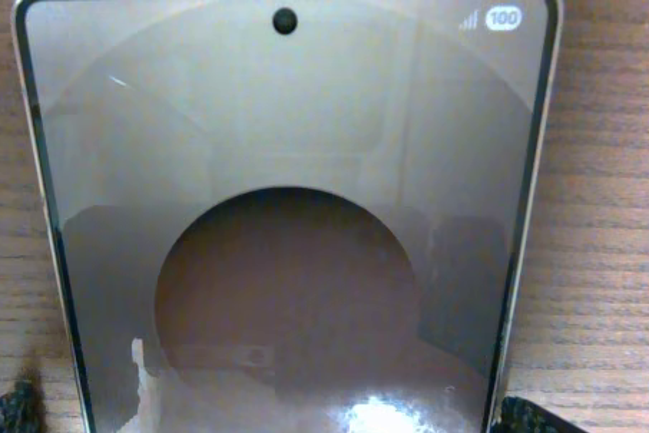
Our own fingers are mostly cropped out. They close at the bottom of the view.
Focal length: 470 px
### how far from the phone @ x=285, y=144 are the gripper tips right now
5.6 cm

